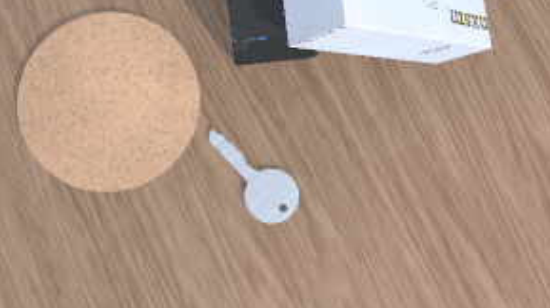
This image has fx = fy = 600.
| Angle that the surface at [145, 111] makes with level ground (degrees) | 0 |
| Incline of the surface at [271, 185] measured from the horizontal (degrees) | 0 |
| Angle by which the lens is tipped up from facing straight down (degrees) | 6 |
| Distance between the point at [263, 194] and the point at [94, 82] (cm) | 10.1 |
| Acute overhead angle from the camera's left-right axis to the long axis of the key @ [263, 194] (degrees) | 31 |
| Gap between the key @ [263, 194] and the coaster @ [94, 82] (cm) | 0.7 |
